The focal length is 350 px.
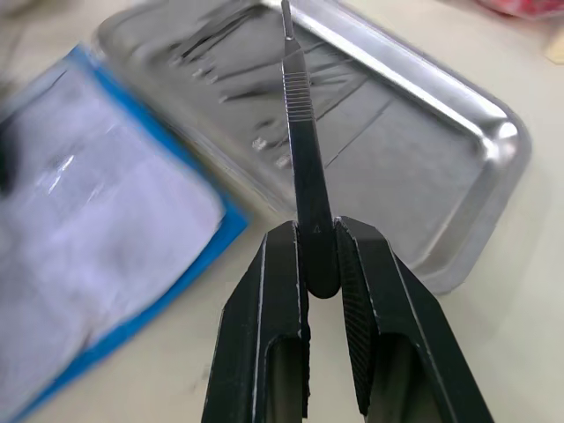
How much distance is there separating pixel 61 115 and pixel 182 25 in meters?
0.121

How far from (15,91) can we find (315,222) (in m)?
0.243

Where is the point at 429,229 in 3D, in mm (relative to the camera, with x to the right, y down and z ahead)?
(100, 14, 232)

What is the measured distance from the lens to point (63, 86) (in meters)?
0.219

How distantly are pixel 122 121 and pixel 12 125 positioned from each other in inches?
2.47

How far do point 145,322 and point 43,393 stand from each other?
0.050 m

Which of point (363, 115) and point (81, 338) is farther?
point (363, 115)

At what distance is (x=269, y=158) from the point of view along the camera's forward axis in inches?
9.21

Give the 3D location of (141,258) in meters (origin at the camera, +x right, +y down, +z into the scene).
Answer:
(-0.074, 0.026, 0.180)

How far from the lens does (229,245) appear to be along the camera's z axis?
0.198 meters

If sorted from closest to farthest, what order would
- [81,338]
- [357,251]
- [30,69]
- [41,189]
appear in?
[357,251] < [81,338] < [41,189] < [30,69]

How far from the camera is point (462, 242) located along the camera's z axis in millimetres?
222

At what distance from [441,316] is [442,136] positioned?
0.248m

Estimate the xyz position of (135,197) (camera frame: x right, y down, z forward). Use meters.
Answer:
(-0.083, -0.006, 0.194)

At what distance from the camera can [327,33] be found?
29.9cm

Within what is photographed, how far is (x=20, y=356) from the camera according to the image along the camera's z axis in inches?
6.11

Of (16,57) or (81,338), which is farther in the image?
(16,57)

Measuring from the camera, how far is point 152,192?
0.196m

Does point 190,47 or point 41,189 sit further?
point 190,47

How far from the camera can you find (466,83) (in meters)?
0.263

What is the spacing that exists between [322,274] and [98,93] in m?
0.206

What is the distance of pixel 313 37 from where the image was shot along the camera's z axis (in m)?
0.307

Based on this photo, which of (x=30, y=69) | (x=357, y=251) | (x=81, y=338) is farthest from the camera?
(x=30, y=69)
